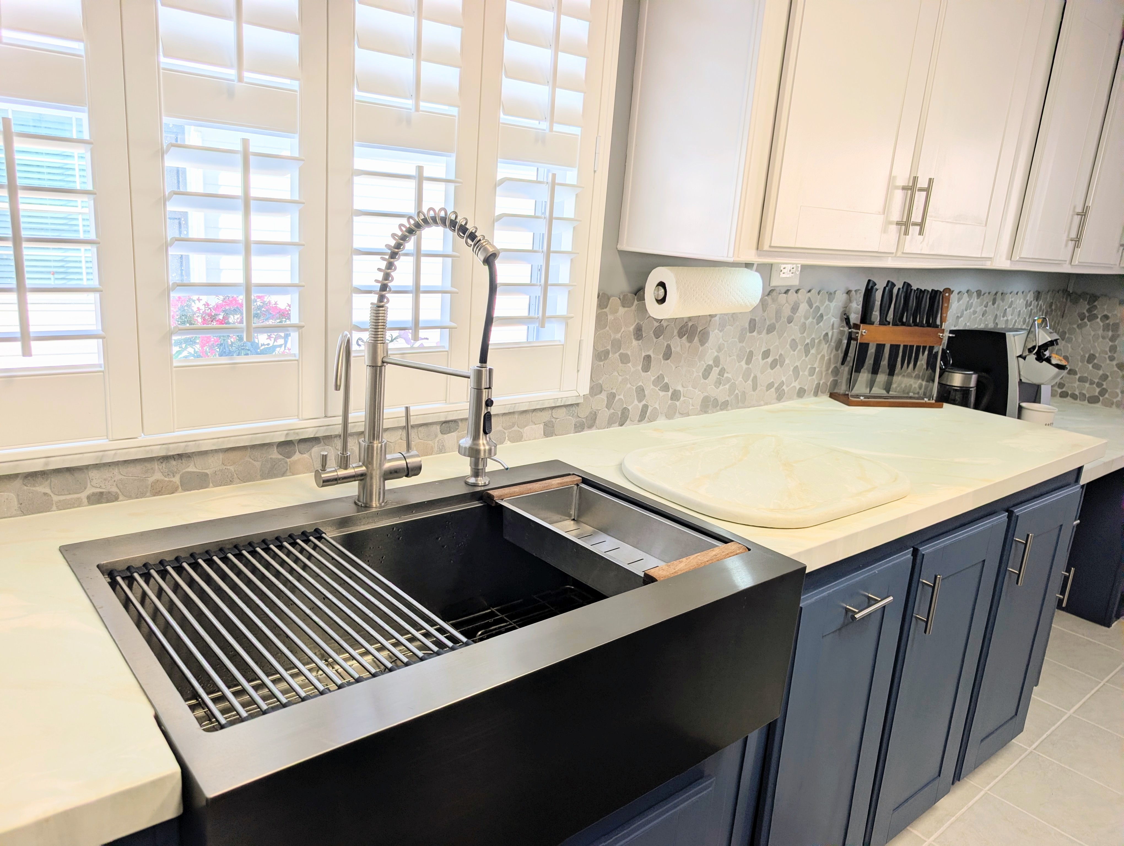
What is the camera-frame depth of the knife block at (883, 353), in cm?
228.1
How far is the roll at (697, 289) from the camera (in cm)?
176.4
